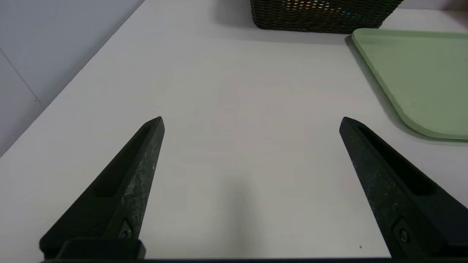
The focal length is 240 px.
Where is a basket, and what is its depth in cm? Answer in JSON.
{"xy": [338, 16], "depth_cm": 40.9}
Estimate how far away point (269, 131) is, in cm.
26.9
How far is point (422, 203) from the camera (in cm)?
7.0
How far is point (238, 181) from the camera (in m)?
0.224
